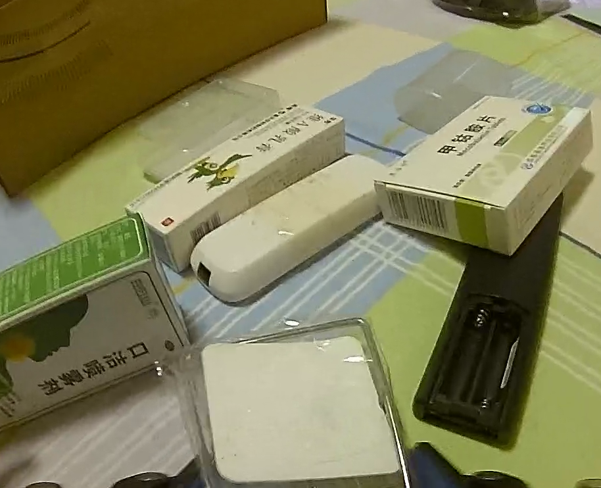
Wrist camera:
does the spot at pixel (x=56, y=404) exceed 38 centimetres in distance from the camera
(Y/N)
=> N.
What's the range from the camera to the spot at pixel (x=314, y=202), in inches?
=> 9.2 inches.
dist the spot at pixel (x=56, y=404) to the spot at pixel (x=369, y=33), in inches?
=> 15.7 inches.
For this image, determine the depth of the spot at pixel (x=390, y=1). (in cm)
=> 49.9 centimetres.
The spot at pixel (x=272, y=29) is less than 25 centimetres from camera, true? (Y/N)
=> N.
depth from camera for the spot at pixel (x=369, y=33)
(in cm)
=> 42.9 centimetres.
